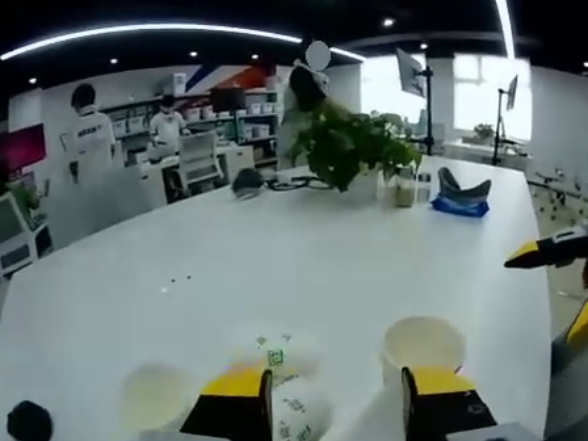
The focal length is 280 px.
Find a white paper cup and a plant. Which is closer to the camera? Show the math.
White paper cup: at (416, 341), depth: about 21.5 cm
Plant: at (344, 145), depth: about 71.2 cm
Depths: 21.5 < 71.2
Closer: white paper cup
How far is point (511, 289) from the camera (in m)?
0.414
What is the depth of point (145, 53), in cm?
313.4
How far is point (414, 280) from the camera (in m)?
0.463
